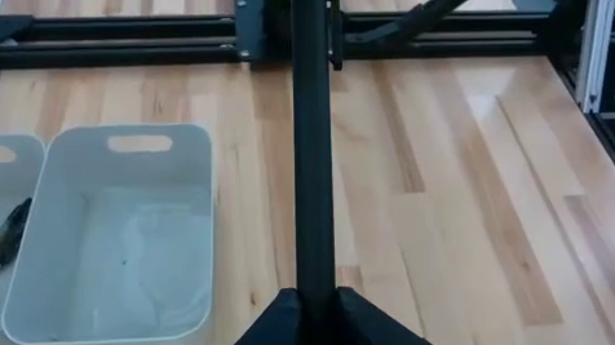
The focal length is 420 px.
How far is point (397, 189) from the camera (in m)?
0.442
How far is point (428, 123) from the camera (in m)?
0.492
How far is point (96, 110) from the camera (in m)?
0.480
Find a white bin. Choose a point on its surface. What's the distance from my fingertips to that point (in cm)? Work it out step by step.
Where the fingertips would meet: at (315, 308), depth ≈ 11.0 cm
White bin: at (110, 304), depth ≈ 36.6 cm
Ahead = object depth − fingertip depth = 36.6 − 11.0 = 25.6 cm
Right of the fingertips ≈ -15.6 cm
Down from the fingertips ≈ 4.1 cm
Total distance = √(ahead² + right² + down²) = √(25.6² + (-15.6)² + 4.1²) = 30.3 cm
